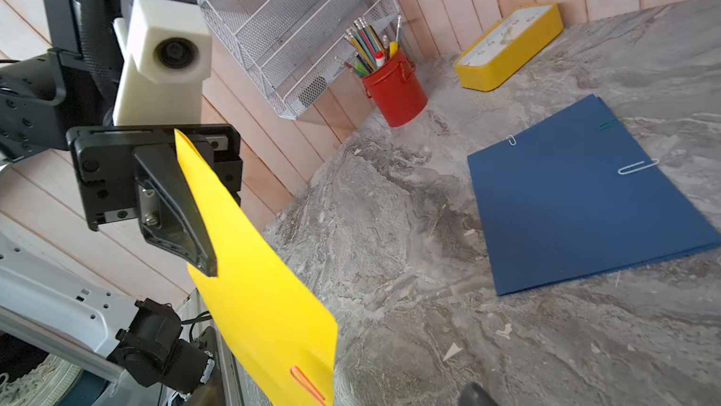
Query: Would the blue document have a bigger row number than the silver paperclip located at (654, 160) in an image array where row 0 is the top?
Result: yes
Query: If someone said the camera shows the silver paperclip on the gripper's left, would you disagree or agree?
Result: disagree
